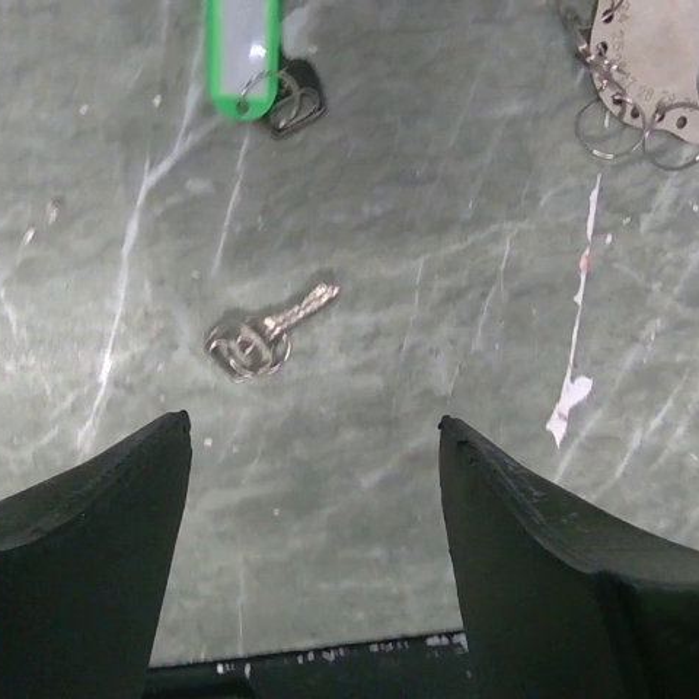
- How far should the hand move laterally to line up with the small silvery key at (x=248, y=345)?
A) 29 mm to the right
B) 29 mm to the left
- B
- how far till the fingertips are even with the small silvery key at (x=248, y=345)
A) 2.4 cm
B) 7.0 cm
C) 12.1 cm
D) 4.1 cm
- B
